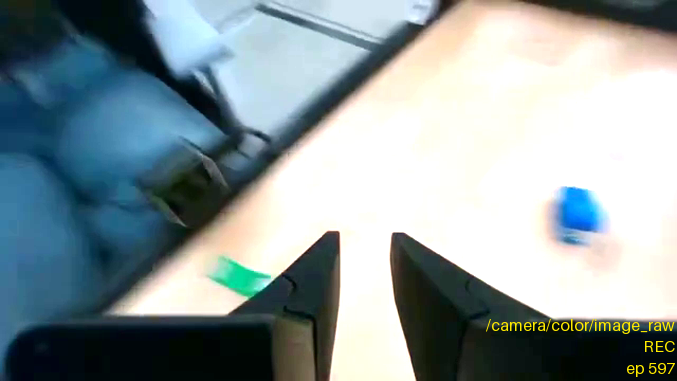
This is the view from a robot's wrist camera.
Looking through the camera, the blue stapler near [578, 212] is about 21.9 centimeters away.
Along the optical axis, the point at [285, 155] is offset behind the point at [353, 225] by 4.4 centimeters.
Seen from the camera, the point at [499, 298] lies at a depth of 6.5 centimeters.
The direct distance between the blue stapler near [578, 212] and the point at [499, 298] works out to 19.8 centimeters.
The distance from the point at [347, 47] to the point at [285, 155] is 17.1 centimeters.
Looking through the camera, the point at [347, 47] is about 38.7 centimeters away.
